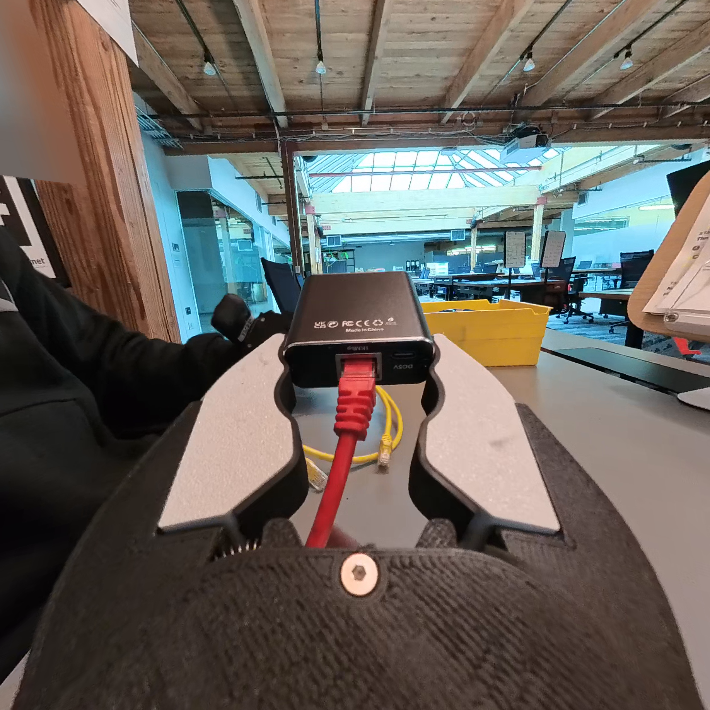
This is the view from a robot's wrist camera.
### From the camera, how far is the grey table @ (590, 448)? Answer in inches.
approximately 11.3 in

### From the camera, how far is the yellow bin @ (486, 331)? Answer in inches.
approximately 20.7 in

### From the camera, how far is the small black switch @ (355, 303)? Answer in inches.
approximately 4.9 in

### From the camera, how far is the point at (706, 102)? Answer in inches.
approximately 182.7 in

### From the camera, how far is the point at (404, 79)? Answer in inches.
approximately 166.9 in

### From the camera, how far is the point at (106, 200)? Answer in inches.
approximately 28.9 in

